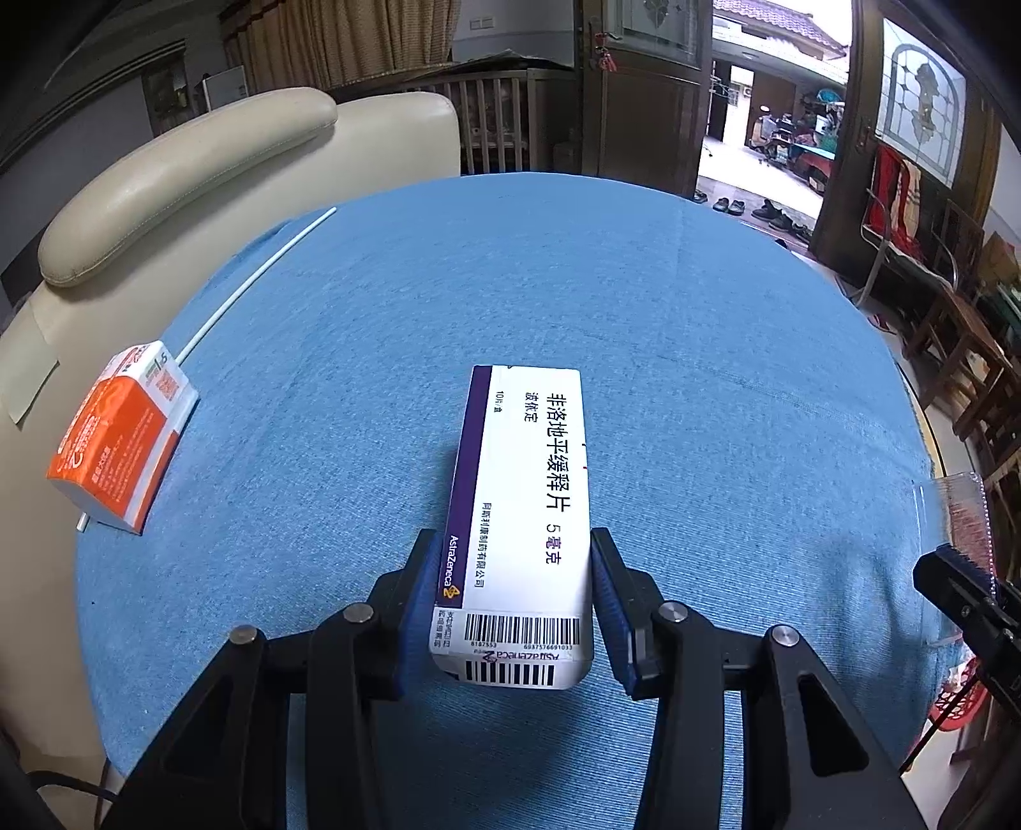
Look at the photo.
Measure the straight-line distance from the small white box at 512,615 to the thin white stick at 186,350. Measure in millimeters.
423 mm
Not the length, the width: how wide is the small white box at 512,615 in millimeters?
44 mm
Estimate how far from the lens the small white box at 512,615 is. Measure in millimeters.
101 mm
